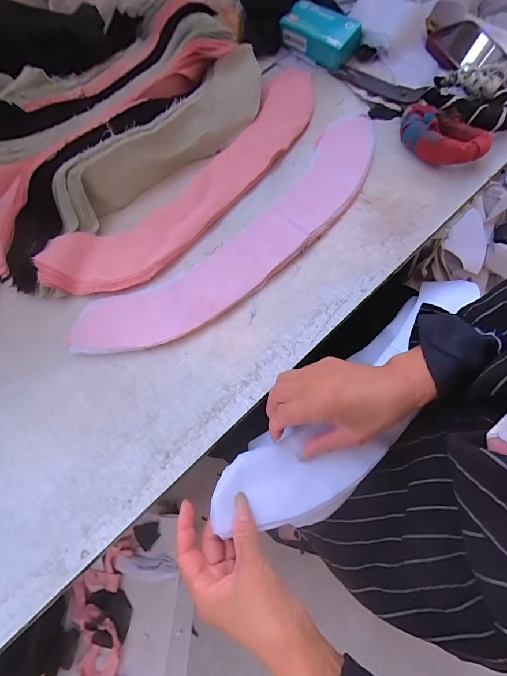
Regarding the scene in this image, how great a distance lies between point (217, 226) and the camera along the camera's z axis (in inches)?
15.74

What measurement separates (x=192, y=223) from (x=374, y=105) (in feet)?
0.98

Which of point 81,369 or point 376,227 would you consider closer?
point 81,369

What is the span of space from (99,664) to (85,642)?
43 mm

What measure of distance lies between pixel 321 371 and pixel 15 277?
365 mm

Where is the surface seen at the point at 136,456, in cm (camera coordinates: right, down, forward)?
(-11.2, 11.3, 32.8)

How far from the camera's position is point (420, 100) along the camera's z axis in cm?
43.9

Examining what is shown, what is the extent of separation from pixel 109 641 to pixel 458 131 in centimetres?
96.6

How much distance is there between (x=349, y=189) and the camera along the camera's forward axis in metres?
0.41

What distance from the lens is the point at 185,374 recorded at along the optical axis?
0.35m

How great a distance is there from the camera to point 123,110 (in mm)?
392

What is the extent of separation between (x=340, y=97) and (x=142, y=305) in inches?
15.45

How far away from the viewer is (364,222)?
1.310 feet

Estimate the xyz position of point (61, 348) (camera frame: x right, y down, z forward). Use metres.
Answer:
(-0.202, 0.011, 0.359)

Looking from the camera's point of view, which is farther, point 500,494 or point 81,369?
point 81,369

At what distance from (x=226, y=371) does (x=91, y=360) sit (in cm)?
14.1

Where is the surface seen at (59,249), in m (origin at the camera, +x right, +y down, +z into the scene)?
(-0.215, -0.098, 0.379)

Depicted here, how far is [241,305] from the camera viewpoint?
0.37 meters

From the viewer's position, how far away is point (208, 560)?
0.29 meters

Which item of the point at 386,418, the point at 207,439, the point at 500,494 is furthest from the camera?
the point at 207,439

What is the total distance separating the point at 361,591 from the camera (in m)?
0.34

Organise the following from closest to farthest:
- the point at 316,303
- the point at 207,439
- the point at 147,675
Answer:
the point at 207,439, the point at 316,303, the point at 147,675
